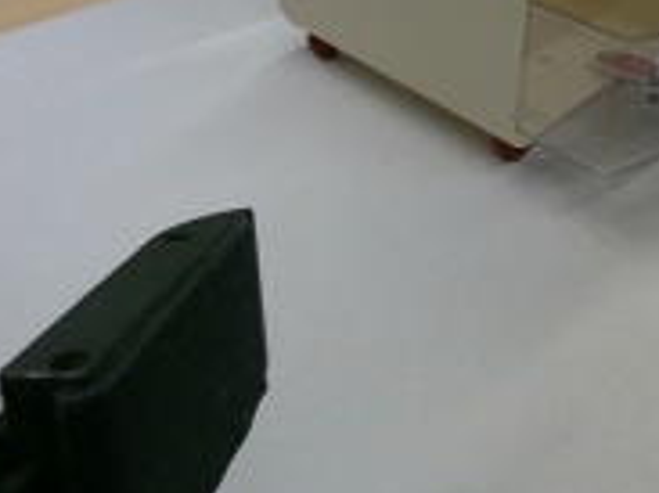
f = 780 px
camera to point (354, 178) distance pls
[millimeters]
That's 331 mm.

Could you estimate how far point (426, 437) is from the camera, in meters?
Somewhere near 0.232 m.

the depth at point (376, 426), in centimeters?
Estimated at 23.7 cm.

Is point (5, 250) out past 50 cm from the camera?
nope

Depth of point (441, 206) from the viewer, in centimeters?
The camera is 31.2 cm from point (441, 206).

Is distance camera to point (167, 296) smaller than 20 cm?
yep

